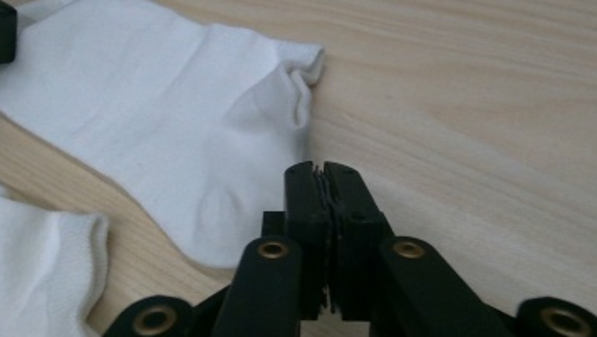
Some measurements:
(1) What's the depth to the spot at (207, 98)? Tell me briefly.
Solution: The depth is 13.6 cm.
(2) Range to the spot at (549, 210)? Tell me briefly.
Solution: Close to 11.3 cm.
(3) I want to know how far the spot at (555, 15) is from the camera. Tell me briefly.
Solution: 14.6 cm or so.
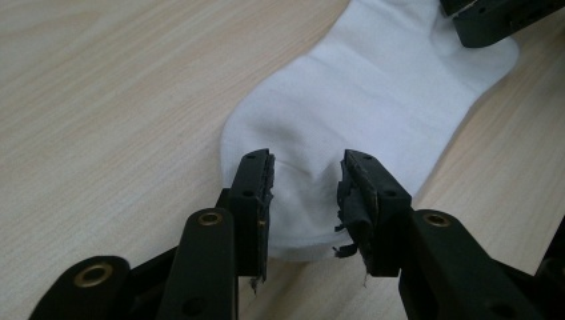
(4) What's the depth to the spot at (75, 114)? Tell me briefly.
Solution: The depth is 13.0 cm.
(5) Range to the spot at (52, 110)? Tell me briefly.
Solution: Close to 13.0 cm.
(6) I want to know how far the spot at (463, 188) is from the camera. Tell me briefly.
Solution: 13.7 cm or so.
